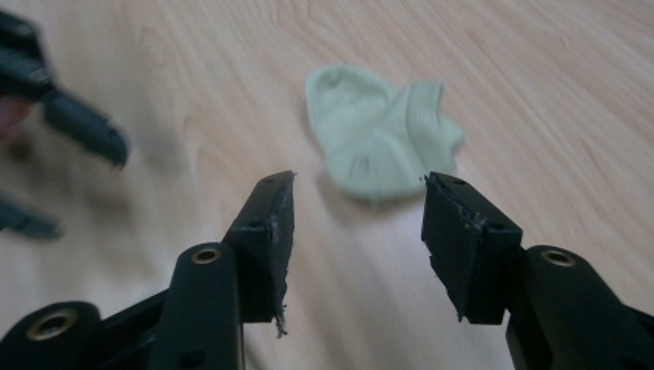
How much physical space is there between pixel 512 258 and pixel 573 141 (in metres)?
0.197

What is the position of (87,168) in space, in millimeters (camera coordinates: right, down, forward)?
(-142, -10, 198)

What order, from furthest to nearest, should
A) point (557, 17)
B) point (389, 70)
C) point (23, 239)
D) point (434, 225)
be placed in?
1. point (557, 17)
2. point (389, 70)
3. point (23, 239)
4. point (434, 225)

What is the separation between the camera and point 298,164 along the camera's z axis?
20.5cm

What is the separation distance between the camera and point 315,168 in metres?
0.204

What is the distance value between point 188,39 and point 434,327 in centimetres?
25.2

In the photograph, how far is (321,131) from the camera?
0.209 metres

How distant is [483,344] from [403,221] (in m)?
0.073

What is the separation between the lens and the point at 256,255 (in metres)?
0.074

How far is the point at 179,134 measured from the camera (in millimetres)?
211

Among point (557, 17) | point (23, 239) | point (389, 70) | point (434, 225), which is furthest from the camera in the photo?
point (557, 17)

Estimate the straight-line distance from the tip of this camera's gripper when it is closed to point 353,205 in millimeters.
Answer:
83

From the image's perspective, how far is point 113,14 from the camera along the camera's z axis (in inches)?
10.11

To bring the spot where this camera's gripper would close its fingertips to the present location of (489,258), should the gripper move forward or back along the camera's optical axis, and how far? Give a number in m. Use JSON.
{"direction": "back", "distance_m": 0.040}

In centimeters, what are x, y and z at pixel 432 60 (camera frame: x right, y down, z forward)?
(7.9, -9.2, 24.5)

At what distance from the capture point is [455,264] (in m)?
0.081

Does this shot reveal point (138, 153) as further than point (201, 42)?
No

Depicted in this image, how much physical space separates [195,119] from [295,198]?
8.7 cm

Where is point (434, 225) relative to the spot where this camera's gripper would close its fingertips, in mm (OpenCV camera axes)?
(21, 3, -19)

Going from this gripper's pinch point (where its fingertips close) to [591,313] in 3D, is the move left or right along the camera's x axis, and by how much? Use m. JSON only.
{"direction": "right", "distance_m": 0.035}

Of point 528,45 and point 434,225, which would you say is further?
point 528,45

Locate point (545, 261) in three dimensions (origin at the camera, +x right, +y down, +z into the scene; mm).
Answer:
(45, 15, 68)

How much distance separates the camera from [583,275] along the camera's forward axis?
64 millimetres

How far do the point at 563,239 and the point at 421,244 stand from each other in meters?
0.083

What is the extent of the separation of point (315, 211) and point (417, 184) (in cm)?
5.9

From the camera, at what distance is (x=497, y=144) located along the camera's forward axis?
0.216 m

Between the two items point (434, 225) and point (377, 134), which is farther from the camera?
point (377, 134)
